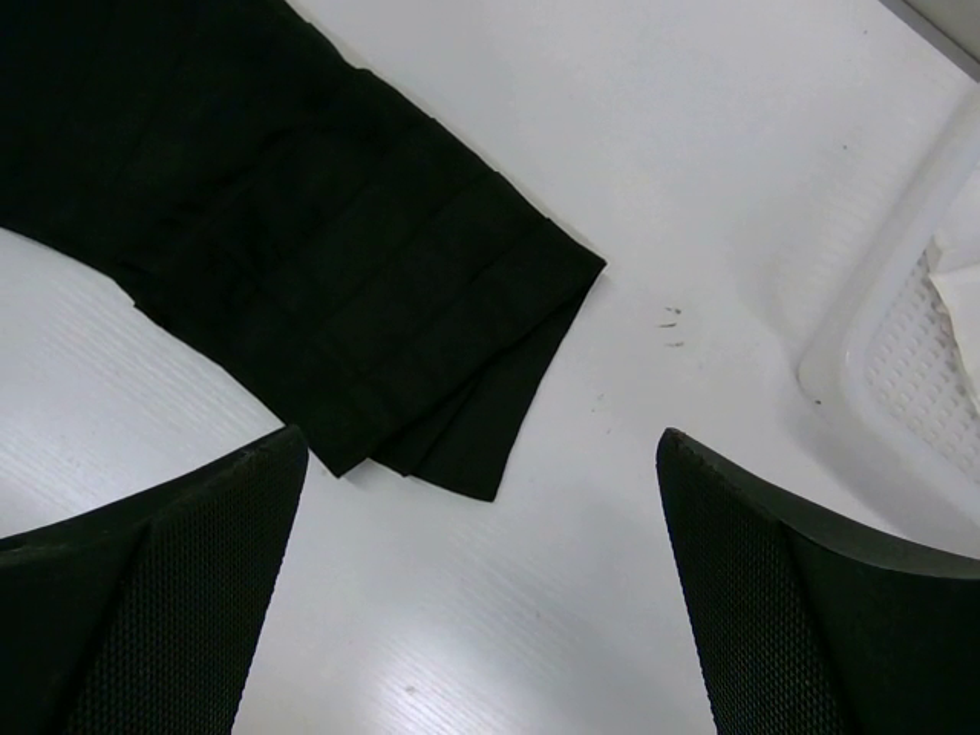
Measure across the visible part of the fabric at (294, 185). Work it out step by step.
True span ≈ 19.0 cm
Endpoints: (181, 337), (375, 77)
Span in the image = sqrt((375 - 181)^2 + (337 - 77)^2) = 324 px
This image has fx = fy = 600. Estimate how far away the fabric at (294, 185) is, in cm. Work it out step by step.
Depth = focal length * true span / span in the image = 600 * 19.0 / 324 = 35.2 cm
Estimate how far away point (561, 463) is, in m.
0.382
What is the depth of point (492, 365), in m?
0.375
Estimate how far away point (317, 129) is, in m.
0.362
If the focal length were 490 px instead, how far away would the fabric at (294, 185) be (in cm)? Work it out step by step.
Depth = focal length * true span / span in the image = 490 * 19.0 / 324 = 28.7 cm
